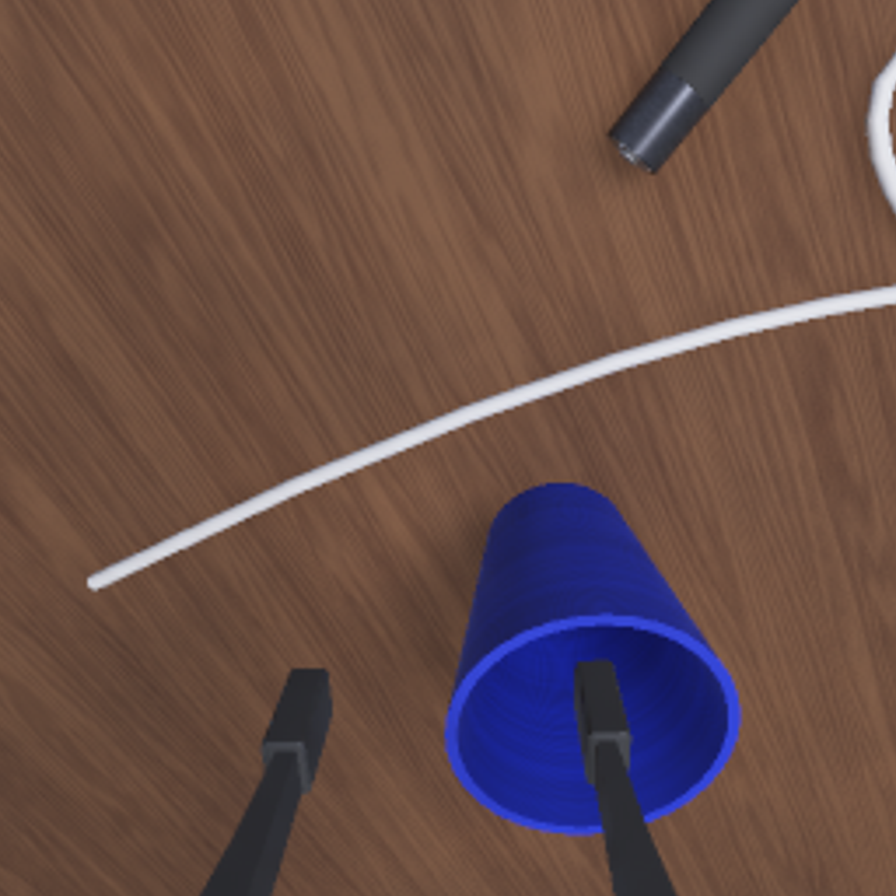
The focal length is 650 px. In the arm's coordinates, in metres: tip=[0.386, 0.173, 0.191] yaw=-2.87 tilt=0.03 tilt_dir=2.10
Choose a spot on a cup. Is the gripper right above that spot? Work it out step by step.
Cup: pixel (530, 691)
Going straight down, the gripper lands at: (463, 478)
Offset right in the picture: about 0.021 m
Offset up in the picture: about -0.055 m
Picture right, in the arm's axes = (cos(yaw), sin(yaw)) = (cos(-2.87), sin(-2.87)) = (-0.963, -0.268)
Picture up, in the arm's axes = (-sin(yaw), cos(yaw)) = (0.268, -0.963)
Move = offset right * picture right + offset up * picture up = 0.021 * (-0.963, -0.268) + (-0.055) * (0.268, -0.963) = (-0.035, 0.047) m
Target = tip + move = (0.386, 0.173) + (-0.035, 0.047) = (0.351, 0.220) m
Length of the move = sqrt((-0.035)^2 + 0.047^2) = 0.059 m
Lined up (within 0.02 m)? 0.059 >= 0.02, so no
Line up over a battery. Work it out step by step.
Battery: pixel (719, 43)
Going straight down, the gripper lands at: (463, 478)
Offset right in the picture: about 0.071 m
Offset up in the picture: about 0.135 m
Picture right, in the arm's axes = (cos(yaw), sin(yaw)) = (cos(-2.87), sin(-2.87)) = (-0.963, -0.268)
Picture up, in the arm's axes = (-sin(yaw), cos(yaw)) = (0.268, -0.963)
Move = offset right * picture right + offset up * picture up = 0.071 * (-0.963, -0.268) + 0.135 * (0.268, -0.963) = (-0.032, -0.149) m
Target = tip + move = (0.386, 0.173) + (-0.032, -0.149) = (0.354, 0.024) m
Length of the move = sqrt((-0.032)^2 + (-0.149)^2) = 0.152 m
Lined up before moving (within 0.02 m)? 0.152 >= 0.02, so no
